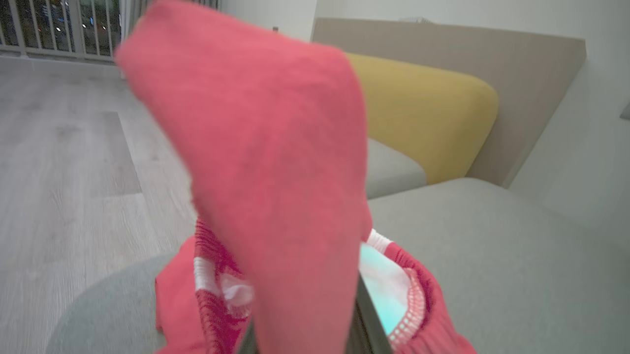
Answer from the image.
Input: What depth does the camera see the point at column 144, row 142 at? I need it in inches.
Output: ~51.2 in
Input: What is the distance between the camera and the seat at column 491, row 270? I need it in inches.
Output: ~12.4 in
Input: How far from the camera would you say the point at column 437, row 221 is? I need it in inches.
Output: ~15.5 in
Input: Where along the depth axis is the point at column 126, row 127, counting from the camera? I need it in inches.
Output: ~57.0 in
Input: Is the point at column 146, row 337 less than 4 in away from where the picture was taken?
Output: No
Input: Along the viewing direction, how far away is the point at column 123, row 289? I need it in inches.
Output: ~9.0 in
